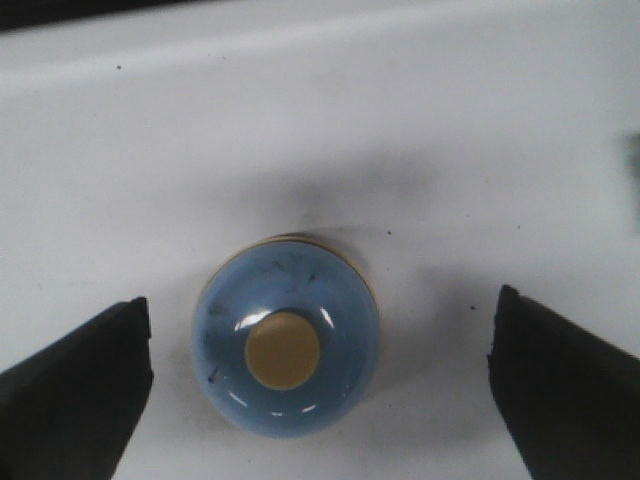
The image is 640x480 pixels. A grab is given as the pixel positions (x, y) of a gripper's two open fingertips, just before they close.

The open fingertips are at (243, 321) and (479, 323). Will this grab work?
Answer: No

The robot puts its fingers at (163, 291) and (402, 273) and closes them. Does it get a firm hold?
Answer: Yes

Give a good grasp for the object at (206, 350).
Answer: [[166, 315], [404, 341]]

